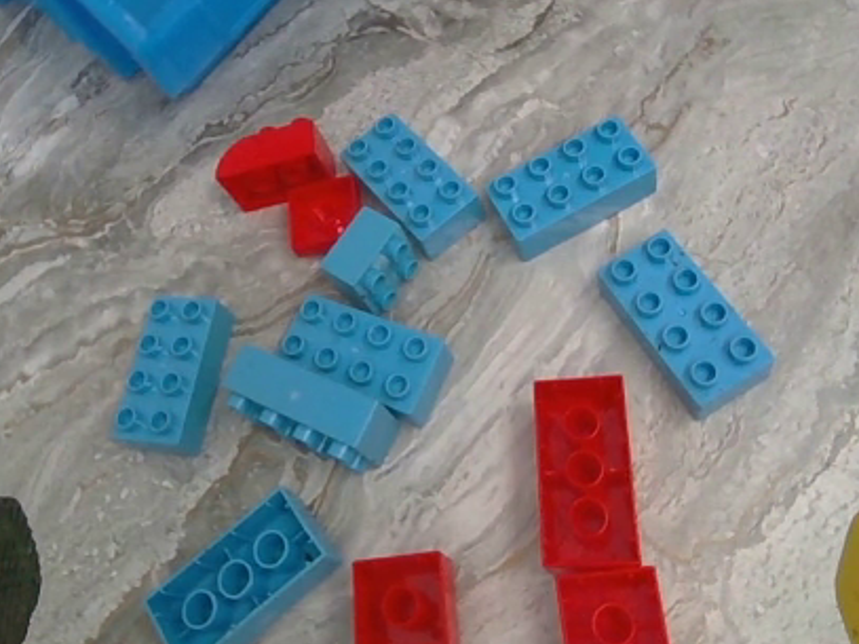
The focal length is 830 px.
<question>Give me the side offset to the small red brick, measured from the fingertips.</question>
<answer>0.2 inches to the left</answer>
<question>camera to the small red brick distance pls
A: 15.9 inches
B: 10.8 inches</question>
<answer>B: 10.8 inches</answer>
